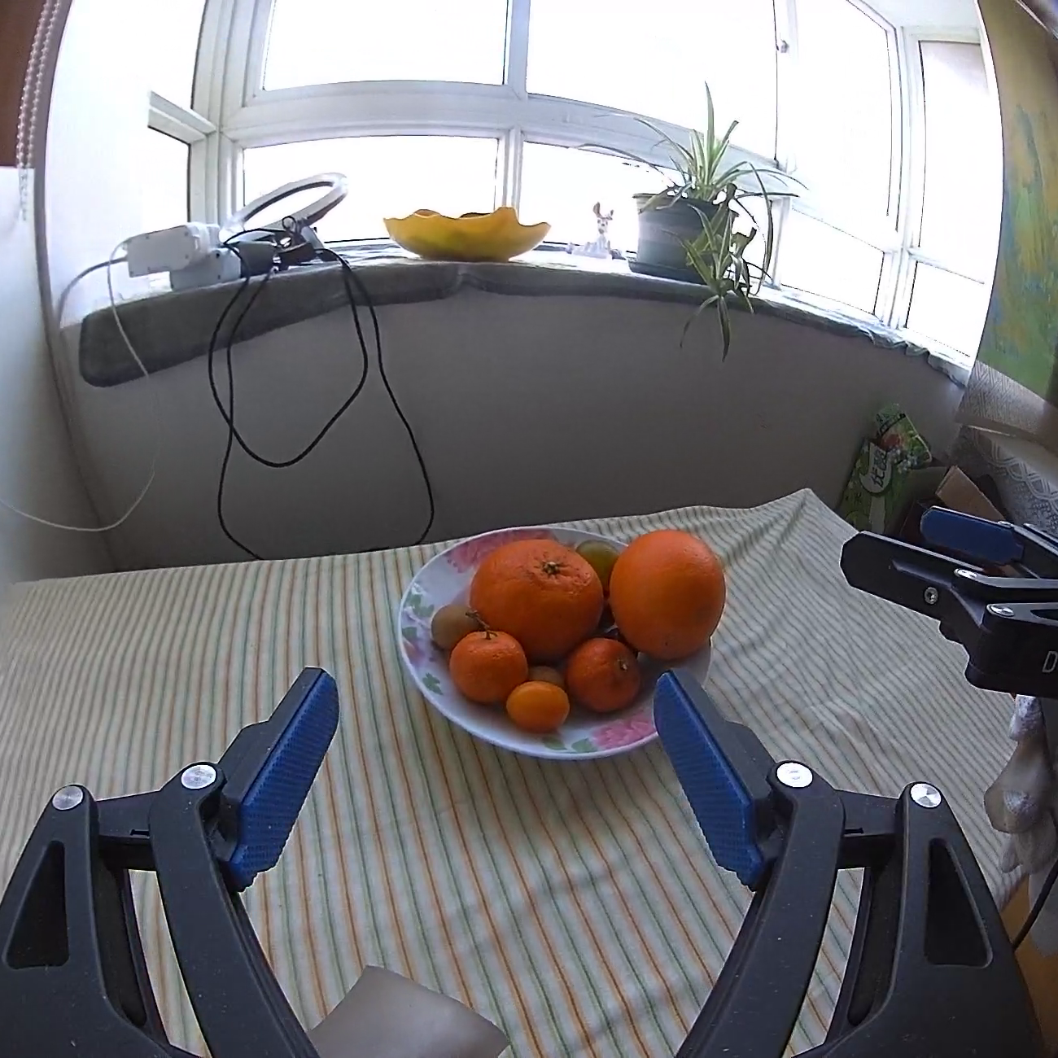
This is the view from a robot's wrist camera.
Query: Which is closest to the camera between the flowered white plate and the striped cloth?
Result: The flowered white plate is closer to the camera.
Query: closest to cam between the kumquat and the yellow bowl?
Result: The kumquat is in front.
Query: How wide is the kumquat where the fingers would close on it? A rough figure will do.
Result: Roughly 27 mm.
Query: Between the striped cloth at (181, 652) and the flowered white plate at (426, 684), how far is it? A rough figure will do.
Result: approx 170 mm
